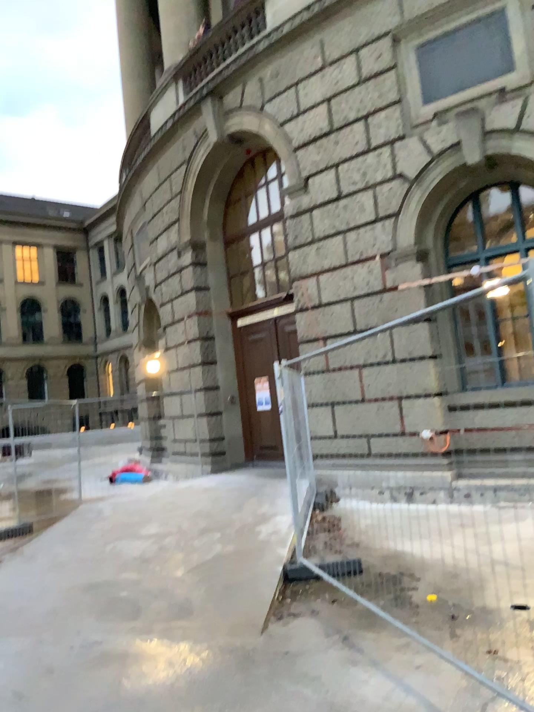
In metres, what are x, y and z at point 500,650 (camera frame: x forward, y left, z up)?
(3.07, -1.22, -1.57)

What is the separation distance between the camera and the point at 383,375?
143 inches

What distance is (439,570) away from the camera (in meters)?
3.13

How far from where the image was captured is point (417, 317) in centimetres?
318

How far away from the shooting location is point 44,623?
432 cm

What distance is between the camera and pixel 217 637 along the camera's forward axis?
3.96 meters

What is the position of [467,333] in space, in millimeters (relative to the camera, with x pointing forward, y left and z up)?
(2787, -950, 68)

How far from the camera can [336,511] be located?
15.0ft

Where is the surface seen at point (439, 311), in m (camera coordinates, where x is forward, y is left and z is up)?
(2.94, -0.87, 0.18)

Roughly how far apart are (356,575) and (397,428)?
139 cm

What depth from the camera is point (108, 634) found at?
4.10m

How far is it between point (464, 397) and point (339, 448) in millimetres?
1716

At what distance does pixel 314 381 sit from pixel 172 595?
6.81 ft

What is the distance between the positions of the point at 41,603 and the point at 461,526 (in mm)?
3449

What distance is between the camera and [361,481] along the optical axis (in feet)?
13.1

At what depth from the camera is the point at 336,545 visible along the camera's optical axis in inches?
180

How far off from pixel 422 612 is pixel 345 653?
617mm
